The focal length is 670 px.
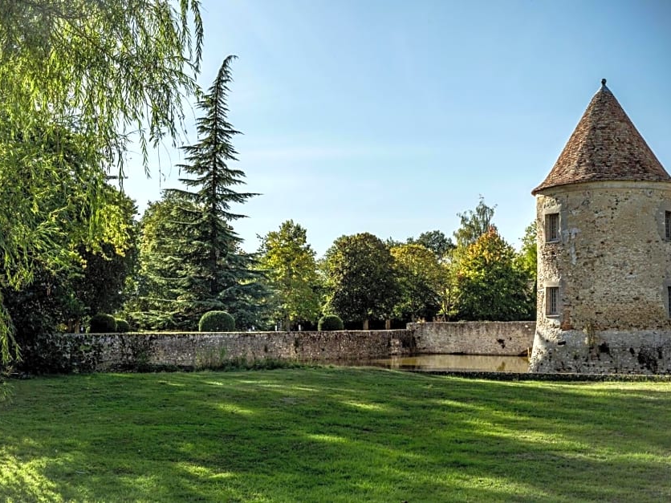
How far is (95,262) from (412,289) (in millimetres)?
22106

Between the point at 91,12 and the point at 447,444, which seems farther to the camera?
the point at 447,444

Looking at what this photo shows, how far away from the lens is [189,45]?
289 inches

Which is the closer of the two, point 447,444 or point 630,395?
point 447,444

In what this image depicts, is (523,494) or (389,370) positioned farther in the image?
(389,370)

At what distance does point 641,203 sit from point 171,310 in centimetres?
2181

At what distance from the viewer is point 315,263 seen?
46052 millimetres

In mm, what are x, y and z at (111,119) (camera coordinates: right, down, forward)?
(-2377, -1408, 7070)

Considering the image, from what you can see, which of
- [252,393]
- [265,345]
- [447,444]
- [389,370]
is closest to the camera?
[447,444]

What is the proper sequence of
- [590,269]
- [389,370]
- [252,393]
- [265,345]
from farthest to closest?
[265,345]
[590,269]
[389,370]
[252,393]

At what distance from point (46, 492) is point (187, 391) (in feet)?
19.4

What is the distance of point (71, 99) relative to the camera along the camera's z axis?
277 inches

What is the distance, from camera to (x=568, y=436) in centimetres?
941

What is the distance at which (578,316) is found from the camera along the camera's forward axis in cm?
2144

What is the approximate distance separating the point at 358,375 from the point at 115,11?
11.0 meters

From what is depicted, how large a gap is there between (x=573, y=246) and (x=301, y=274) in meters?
23.1

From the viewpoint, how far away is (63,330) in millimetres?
23108

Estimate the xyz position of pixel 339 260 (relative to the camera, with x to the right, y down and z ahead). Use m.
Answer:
(0.23, 0.57, 42.88)

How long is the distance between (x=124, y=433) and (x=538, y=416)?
641cm

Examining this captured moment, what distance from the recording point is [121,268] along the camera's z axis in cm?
3550

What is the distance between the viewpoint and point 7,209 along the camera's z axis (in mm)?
6030

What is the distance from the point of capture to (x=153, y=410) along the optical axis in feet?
35.2

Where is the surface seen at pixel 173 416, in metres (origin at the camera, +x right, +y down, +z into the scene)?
(-2.50, 2.55, 10.27)
